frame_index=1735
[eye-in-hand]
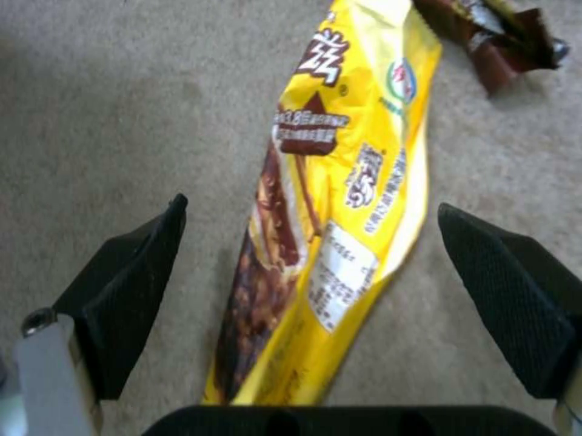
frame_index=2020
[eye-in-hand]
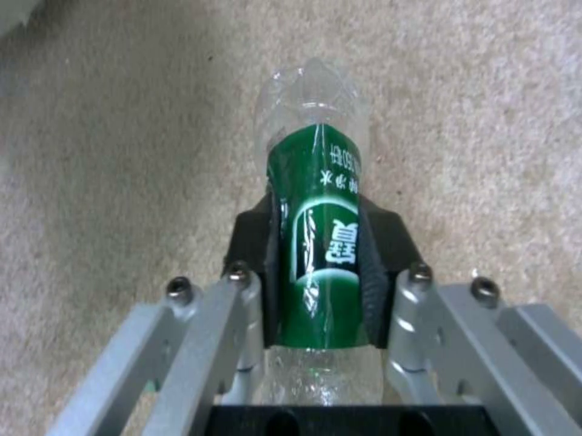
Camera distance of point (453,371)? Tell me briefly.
Close to 7 cm.
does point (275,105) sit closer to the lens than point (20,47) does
Yes.
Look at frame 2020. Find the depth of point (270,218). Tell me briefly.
11 cm or so.
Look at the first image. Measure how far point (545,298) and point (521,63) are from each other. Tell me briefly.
Around 12 cm, point to point.
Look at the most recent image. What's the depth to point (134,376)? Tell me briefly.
Maybe 6 cm.
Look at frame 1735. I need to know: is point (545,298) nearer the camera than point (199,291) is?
Yes.
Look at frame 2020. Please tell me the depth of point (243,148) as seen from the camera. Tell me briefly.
Roughly 18 cm.
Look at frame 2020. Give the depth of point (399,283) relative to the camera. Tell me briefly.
It's about 8 cm away.
